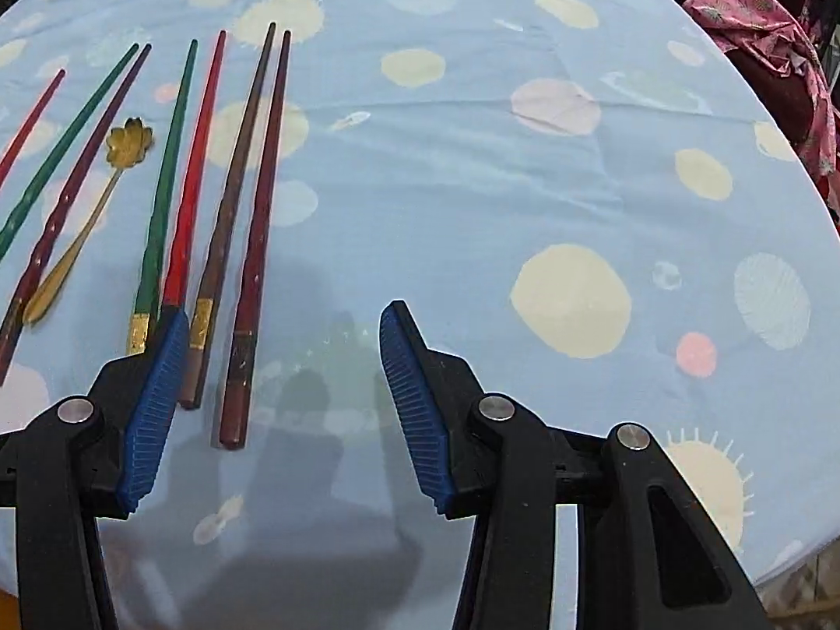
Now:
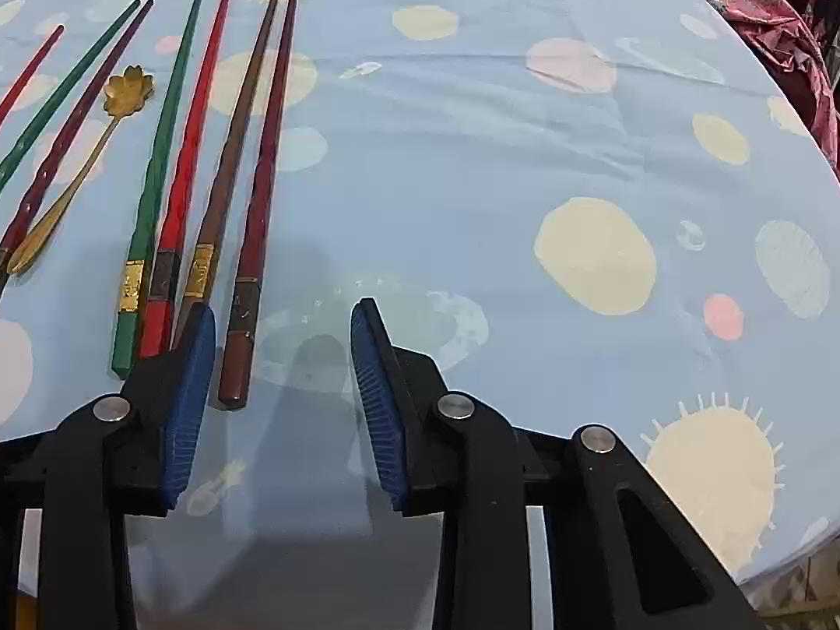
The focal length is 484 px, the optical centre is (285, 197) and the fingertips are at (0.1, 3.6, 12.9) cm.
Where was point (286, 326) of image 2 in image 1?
[279, 375]
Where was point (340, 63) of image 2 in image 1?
[331, 113]
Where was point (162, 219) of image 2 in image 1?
[164, 273]
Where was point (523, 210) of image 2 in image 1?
[502, 260]
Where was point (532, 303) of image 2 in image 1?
[507, 350]
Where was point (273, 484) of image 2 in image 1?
[264, 514]
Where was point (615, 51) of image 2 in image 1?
[600, 87]
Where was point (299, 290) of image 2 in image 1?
[291, 341]
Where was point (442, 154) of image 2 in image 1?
[426, 206]
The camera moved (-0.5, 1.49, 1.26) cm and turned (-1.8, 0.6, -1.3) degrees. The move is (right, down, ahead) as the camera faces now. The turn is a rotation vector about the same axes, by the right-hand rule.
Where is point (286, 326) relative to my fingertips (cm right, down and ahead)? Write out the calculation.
Match in image 1: (279, 375)
Lens distortion: too large to triangulate
Depth ~ 14.1 cm
Right of the camera = (x - centre x) * depth / focal length = (286 - 285) * 14.1 / 484 = 0.0 cm
Down from the camera = (y - centre y) * depth / focal length = (326 - 197) * 14.1 / 484 = 3.8 cm
From the fingertips = (right, down, depth) - fingertips = (0.0, 3.8, 14.1) - (0.1, 3.6, 12.9) = (-0.1, 0.2, 1.2) cm
Would closing now pinch that exact spot? maybe
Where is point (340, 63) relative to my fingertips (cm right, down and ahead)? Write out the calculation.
Match in image 1: (331, 113)
Lens distortion: too large to triangulate
Depth ~ 22.0 cm
Right of the camera ~ 2.6 cm
Down from the camera ~ -6.3 cm
From the fingertips = (right, down, depth) - fingertips = (2.6, -6.3, 22.0) - (0.1, 3.6, 12.9) = (2.5, -9.9, 9.1) cm
Would closing now pinch that exact spot? no
